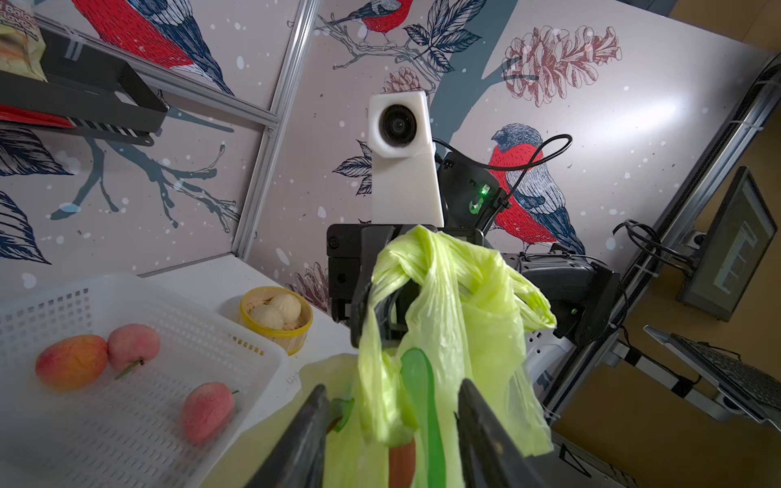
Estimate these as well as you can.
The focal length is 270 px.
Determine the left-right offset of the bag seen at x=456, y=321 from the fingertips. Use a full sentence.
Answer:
Relative to the jaws, the side-to-side position of the bag seen at x=456, y=321 is 0.027 meters to the right.
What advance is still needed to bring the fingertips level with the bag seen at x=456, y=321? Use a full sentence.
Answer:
Along where the gripper points, the separation between its tips and the bag seen at x=456, y=321 is 0.023 meters.
